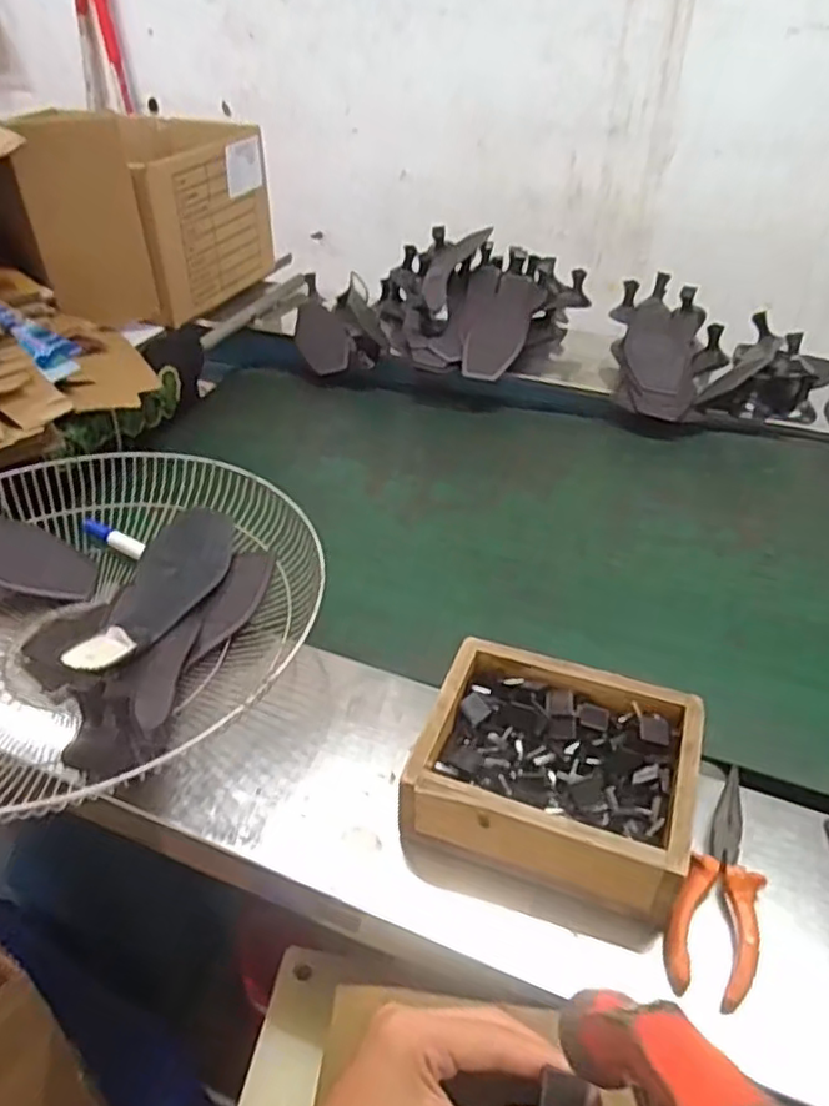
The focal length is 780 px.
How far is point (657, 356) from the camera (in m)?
1.044
